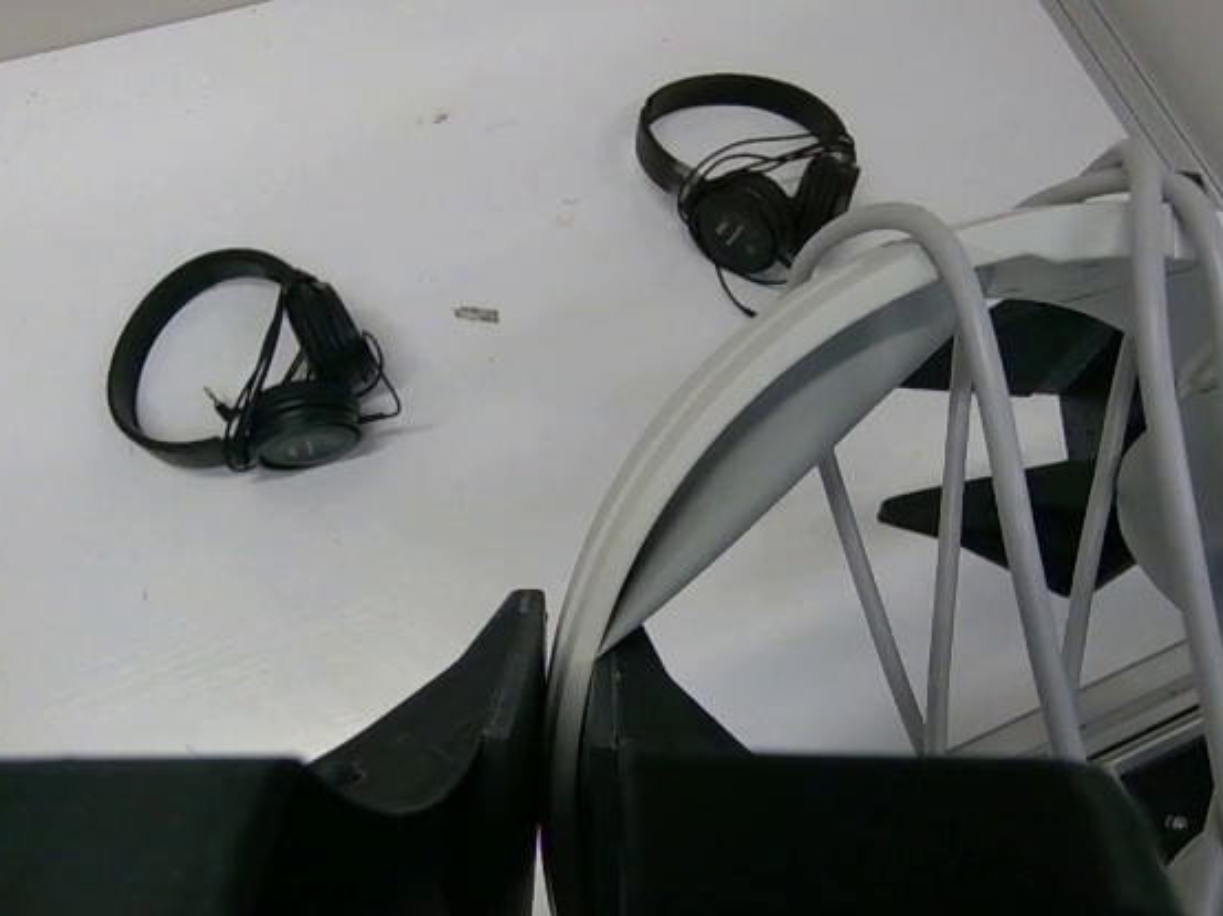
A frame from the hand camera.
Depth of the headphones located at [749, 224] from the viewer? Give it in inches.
approximately 23in

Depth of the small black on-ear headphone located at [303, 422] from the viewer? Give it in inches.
approximately 20in

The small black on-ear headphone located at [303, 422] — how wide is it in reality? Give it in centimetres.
approximately 17cm

